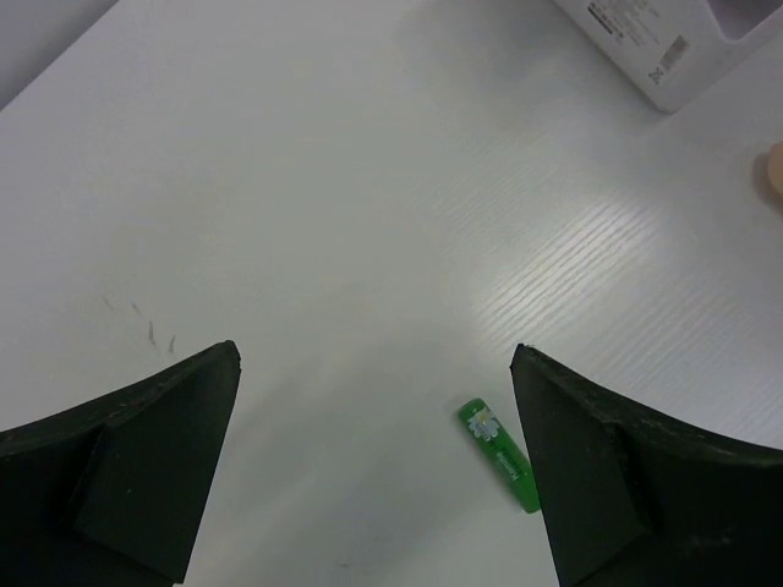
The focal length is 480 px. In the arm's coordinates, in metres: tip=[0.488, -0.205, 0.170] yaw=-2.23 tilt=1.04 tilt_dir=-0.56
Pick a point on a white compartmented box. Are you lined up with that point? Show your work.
White compartmented box: pixel (675, 45)
Where the gripper would land, going straight down: (425, 362)
Offset right in the image ≈ 0.139 m
Offset up in the image ≈ 0.159 m
Image right, in the arm's axes = (cos(yaw), sin(yaw)) = (cos(-2.23), sin(-2.23)) = (-0.612, -0.790)
Image up, in the arm's axes = (-sin(yaw), cos(yaw)) = (0.790, -0.612)
Move = offset right × image right + offset up × image up = 0.139 × (-0.612, -0.790) + 0.159 × (0.790, -0.612) = (0.041, -0.207) m
Target = tip + move = (0.488, -0.205) + (0.041, -0.207) = (0.529, -0.412) m
Distance to move = √(0.041² + (-0.207)²) = 0.211 m
Lined up (within 0.02 m)? 0.211 ≥ 0.02, so no
